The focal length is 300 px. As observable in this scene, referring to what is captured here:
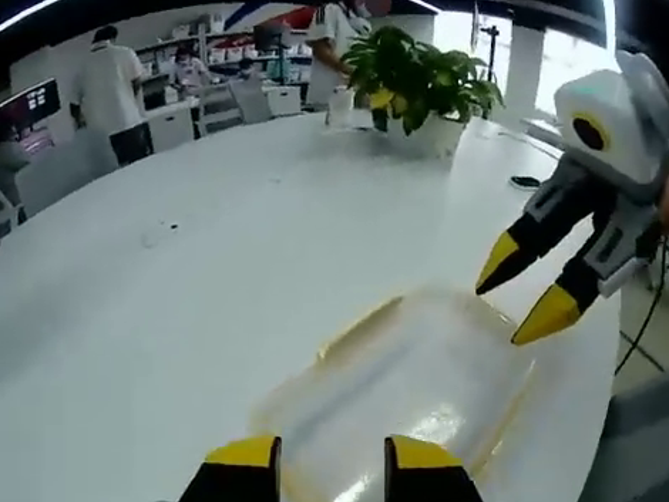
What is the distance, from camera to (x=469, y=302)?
0.303 metres

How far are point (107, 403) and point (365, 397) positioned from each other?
23.6 centimetres

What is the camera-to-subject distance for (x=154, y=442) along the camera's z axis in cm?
17.0

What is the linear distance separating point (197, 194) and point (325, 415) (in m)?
0.480

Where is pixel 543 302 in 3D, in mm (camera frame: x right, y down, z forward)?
(125, 26, 147)

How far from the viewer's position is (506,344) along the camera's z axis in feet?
0.835

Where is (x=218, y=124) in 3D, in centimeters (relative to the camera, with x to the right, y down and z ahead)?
(-114.3, -131.1, 269.6)

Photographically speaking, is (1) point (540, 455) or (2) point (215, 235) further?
(2) point (215, 235)

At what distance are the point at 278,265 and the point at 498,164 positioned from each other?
28.83 inches

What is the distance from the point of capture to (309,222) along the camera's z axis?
1.410 ft

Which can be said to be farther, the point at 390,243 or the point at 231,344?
the point at 390,243

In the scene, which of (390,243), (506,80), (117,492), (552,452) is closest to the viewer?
(117,492)

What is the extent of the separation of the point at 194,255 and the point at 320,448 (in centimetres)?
29.2

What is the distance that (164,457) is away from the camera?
161 millimetres

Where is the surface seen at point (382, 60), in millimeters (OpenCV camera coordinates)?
(108, -452, 598)

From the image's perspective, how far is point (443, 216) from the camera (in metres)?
0.455

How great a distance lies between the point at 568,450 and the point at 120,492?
0.375 m

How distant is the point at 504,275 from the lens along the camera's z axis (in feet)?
0.637

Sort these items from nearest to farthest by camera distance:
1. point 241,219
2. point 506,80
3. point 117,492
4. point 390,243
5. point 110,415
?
1. point 117,492
2. point 110,415
3. point 390,243
4. point 241,219
5. point 506,80

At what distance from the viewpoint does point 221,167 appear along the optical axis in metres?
0.653

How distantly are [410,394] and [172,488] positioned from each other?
0.201 metres

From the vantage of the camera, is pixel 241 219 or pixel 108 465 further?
pixel 241 219

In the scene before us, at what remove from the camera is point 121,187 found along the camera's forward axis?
24.74 inches
